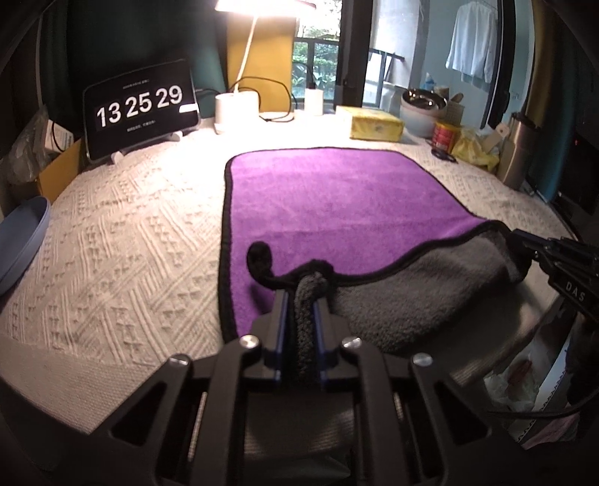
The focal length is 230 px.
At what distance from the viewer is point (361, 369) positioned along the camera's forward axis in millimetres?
62

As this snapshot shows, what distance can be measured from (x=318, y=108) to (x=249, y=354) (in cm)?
48.9

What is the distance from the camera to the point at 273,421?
9.4 cm

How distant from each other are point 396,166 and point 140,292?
358 millimetres

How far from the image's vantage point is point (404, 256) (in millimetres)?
162

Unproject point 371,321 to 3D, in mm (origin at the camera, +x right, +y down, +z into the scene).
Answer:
(41, 44, 116)

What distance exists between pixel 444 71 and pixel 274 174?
8.701 feet

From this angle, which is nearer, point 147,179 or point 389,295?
point 389,295

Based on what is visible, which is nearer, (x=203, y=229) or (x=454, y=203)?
(x=203, y=229)

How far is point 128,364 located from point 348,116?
1.552 feet

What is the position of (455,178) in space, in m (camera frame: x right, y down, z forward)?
(0.276, -0.110, 0.322)

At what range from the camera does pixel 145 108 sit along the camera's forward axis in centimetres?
33.0

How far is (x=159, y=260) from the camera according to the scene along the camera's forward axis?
0.169 meters

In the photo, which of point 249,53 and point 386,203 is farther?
point 249,53

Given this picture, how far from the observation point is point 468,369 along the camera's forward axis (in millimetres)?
104

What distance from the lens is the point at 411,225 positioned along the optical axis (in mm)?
214

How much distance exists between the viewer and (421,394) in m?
0.049

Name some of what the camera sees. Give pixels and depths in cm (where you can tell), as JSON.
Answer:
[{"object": "blue plate", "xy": [23, 239]}, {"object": "yellow box", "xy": [376, 127], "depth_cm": 39.1}, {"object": "tablet clock", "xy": [140, 108], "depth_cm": 32.5}, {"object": "red can", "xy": [446, 137], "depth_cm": 39.7}]
